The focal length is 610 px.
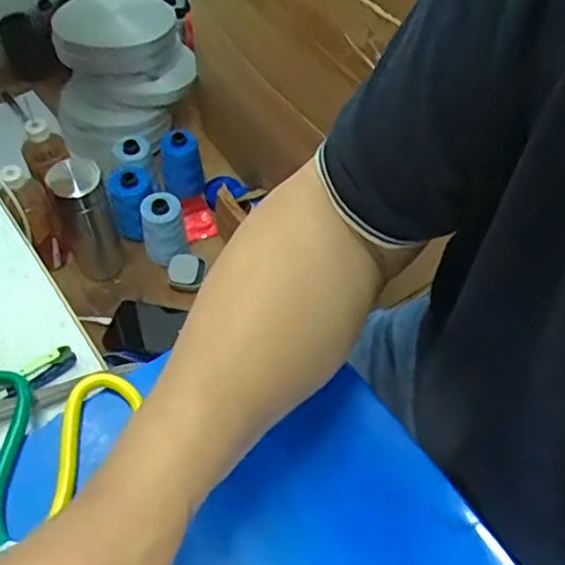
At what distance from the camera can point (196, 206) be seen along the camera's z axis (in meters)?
1.016

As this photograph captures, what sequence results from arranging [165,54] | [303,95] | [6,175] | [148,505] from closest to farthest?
[148,505], [303,95], [6,175], [165,54]

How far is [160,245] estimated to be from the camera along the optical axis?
907 millimetres

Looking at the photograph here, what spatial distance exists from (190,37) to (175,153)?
193mm

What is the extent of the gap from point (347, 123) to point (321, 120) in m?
0.454

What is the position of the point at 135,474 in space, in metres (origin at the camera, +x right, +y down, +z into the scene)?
(-0.054, 0.071, 0.223)

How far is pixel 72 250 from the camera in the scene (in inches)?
36.10

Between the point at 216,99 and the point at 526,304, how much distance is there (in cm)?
83.7

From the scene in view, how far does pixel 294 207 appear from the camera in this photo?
0.337m

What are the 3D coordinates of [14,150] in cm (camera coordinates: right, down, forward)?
(-38.2, -18.9, 86.2)

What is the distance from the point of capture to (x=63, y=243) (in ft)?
2.935

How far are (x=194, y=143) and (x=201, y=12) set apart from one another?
0.621 feet

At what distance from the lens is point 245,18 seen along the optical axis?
2.153 ft

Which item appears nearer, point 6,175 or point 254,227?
point 254,227

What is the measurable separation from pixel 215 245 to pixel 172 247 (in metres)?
0.088

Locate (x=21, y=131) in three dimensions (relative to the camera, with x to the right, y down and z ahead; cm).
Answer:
(-35.7, -20.7, 82.9)

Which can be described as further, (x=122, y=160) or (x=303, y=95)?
(x=122, y=160)

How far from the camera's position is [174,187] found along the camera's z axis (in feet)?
3.226

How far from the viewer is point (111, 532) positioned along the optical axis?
0.206m

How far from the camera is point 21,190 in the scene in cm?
80.9

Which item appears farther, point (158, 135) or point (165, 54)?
point (158, 135)

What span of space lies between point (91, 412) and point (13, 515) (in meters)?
0.071

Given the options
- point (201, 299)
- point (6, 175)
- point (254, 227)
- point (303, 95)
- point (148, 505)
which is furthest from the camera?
point (6, 175)
